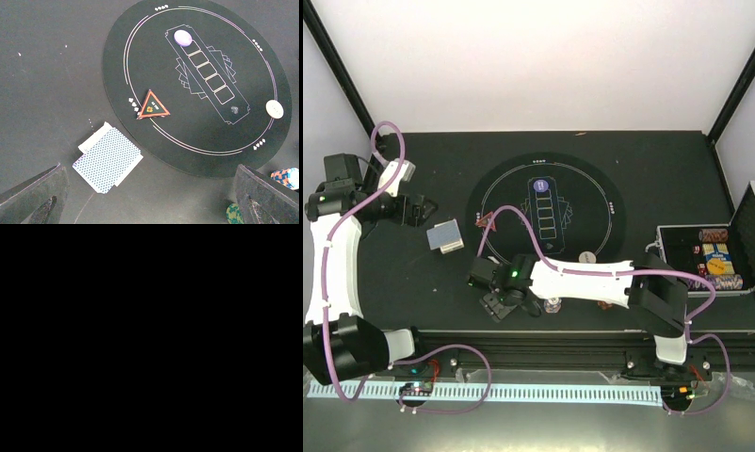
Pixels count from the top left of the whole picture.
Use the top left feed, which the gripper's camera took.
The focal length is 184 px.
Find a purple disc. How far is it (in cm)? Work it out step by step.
Position in the image: (182, 37)
Endpoints: (175, 30), (190, 45)
Apparent span = √((190 - 175)² + (45 - 30)²) = 21 px
Real span ≈ 4.9 cm
Depth = focal length × real span / apparent span = 184 × 4.9 / 21 = 42.9 cm
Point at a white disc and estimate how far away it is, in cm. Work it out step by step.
Position in the image: (275, 108)
Endpoints: (270, 100), (279, 118)
Apparent span = √((279 - 270)² + (118 - 100)²) = 20 px
Real span ≈ 4.8 cm
Depth = focal length × real span / apparent span = 184 × 4.8 / 20 = 44.2 cm
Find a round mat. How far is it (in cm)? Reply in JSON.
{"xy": [140, 56], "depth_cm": 40.8}
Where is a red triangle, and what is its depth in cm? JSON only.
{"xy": [153, 105], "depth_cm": 36.5}
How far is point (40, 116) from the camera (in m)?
0.320
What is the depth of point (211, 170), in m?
0.361
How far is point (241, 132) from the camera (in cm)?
40.6
